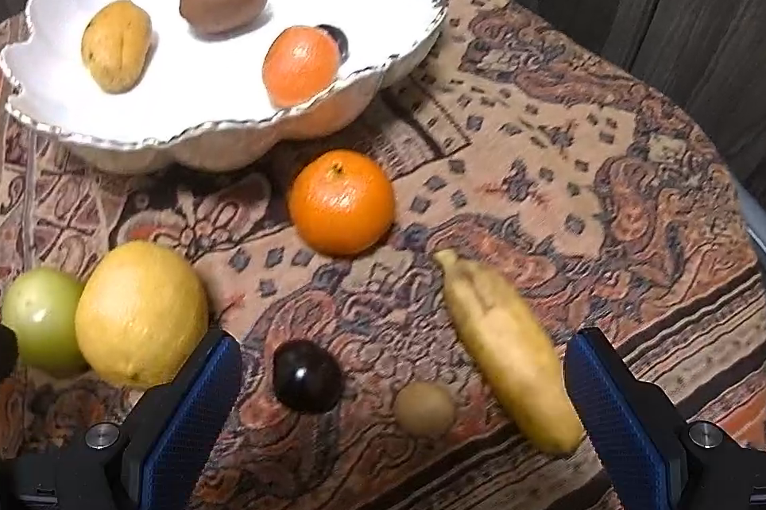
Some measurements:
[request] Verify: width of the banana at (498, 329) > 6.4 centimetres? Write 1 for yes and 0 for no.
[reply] 0
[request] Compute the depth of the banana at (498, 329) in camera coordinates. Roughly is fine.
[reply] 18 centimetres
